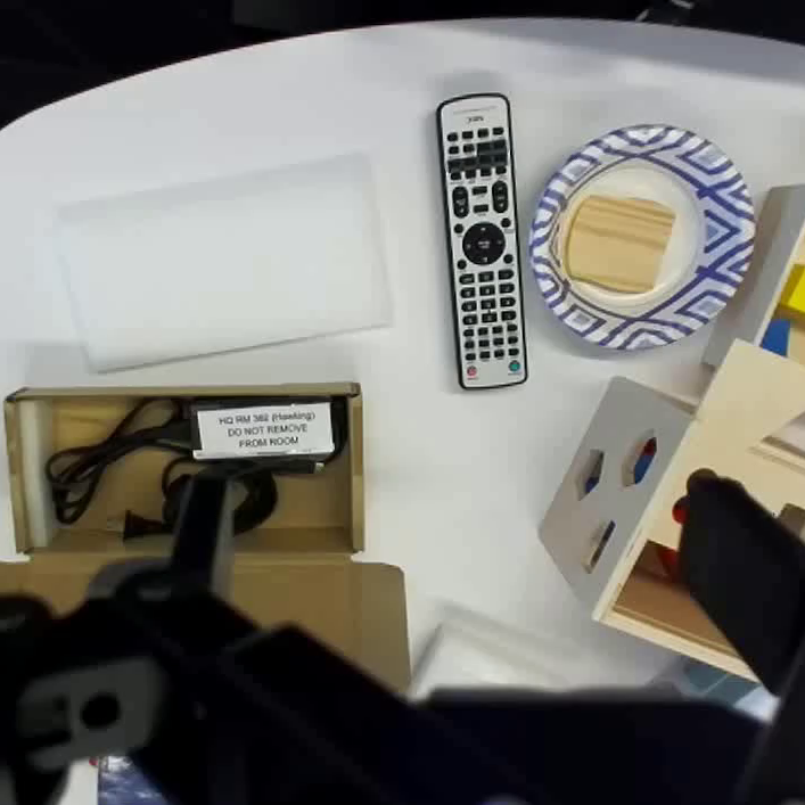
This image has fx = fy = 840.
(1) So how far away from us is the remote in this picture? Tell me briefly.
Solution: Depth: 23.2 inches.
(2) check: width of the white slab < 6.9 inches?
Solution: yes
(3) Estimate the actual length of the white slab. Tell me briefly.
Solution: Best guess, 9.8 inches.
(4) what is distance of the patterned bowl to the camera
Tell me briefly.
Solution: Close to 22.5 inches.
(5) Which has the larger distance to the camera, the wooden shape-sorter cube or the white slab? Tell me briefly.
Solution: Probably the white slab.
